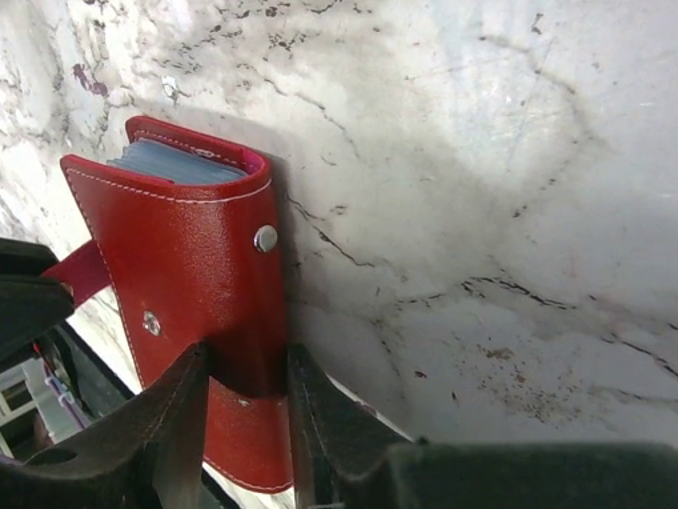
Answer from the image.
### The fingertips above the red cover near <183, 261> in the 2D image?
no

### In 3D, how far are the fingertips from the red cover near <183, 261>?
0.035 meters

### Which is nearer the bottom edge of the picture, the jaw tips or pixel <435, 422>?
pixel <435, 422>

